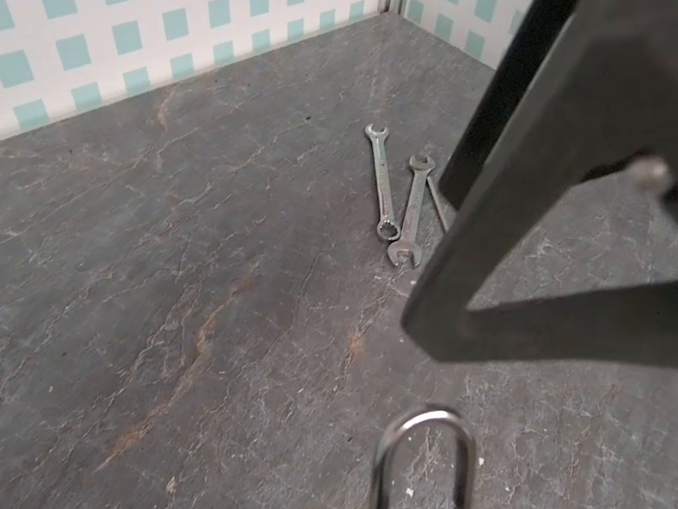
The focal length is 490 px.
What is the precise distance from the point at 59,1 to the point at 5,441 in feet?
1.300

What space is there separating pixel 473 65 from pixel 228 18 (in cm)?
32.4

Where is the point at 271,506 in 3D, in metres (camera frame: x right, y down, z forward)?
(-0.041, 0.140, 0.288)

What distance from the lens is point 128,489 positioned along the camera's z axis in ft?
0.931

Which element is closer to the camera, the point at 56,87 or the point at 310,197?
the point at 310,197

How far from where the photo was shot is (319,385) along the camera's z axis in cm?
34.2

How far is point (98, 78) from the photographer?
21.61 inches

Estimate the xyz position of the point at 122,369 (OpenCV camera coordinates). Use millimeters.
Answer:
(-150, 74, 332)

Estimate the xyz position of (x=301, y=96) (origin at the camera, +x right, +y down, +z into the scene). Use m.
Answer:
(-0.044, -0.171, 0.576)

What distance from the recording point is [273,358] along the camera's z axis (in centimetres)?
35.2

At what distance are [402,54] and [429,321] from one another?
619 mm

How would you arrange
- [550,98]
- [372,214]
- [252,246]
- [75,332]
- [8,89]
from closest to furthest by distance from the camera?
[550,98] → [75,332] → [252,246] → [372,214] → [8,89]

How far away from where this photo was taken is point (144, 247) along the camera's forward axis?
40.5cm

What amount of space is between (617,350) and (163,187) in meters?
0.426

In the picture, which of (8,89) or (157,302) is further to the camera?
(8,89)

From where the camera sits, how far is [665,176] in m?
0.066

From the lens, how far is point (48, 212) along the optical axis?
0.417 m

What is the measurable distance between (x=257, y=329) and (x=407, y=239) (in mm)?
155

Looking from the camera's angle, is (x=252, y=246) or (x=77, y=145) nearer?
(x=252, y=246)

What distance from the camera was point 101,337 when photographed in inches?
13.62

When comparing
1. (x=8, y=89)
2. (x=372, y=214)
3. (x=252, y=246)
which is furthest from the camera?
(x=8, y=89)

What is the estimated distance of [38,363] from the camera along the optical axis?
32.8 cm

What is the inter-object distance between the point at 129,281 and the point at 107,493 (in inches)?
5.99
